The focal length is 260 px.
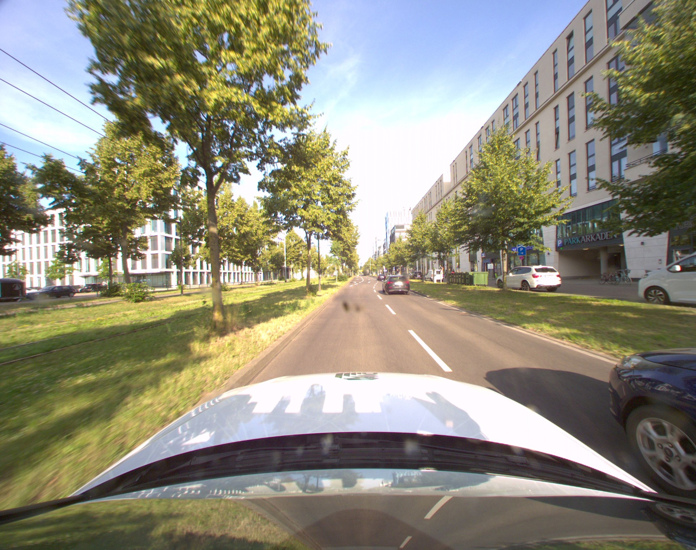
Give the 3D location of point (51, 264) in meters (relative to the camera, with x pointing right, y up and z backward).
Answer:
(-67.38, 1.93, -58.22)

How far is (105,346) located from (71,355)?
529 millimetres

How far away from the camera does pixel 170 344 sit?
5277 millimetres

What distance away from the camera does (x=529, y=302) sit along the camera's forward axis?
11271 millimetres

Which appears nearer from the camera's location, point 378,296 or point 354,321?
point 354,321

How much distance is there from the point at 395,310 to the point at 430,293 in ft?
24.3

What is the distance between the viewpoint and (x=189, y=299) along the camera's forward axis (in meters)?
18.0

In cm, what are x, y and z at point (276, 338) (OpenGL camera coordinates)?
(-167, -139, -568)

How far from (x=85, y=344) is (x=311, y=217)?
1112 centimetres

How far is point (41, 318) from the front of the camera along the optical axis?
10364 mm

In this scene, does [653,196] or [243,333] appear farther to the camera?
[653,196]

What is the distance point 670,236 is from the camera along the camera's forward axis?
18310 mm

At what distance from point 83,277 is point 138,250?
46.7m

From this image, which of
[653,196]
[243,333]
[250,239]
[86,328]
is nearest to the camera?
[243,333]

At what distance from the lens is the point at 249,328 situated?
20.6ft

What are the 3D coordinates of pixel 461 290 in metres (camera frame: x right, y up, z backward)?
(7.54, -1.19, -18.02)

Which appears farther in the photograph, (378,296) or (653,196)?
(378,296)

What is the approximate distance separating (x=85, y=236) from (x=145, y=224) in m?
14.2

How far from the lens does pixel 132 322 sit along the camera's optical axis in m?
8.77

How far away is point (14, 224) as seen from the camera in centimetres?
1750

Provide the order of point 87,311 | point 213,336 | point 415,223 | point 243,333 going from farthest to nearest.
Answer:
point 415,223 → point 87,311 → point 243,333 → point 213,336

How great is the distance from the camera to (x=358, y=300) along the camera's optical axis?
1524 centimetres

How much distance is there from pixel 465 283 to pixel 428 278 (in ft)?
43.6
